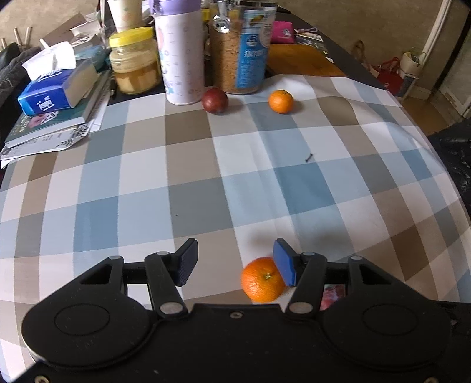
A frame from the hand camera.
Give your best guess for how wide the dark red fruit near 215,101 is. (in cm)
3.8 cm
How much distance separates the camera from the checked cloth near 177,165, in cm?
26.1 cm
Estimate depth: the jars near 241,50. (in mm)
263 mm
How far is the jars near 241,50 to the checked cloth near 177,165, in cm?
18.4 cm
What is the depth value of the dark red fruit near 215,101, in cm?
29.0 cm
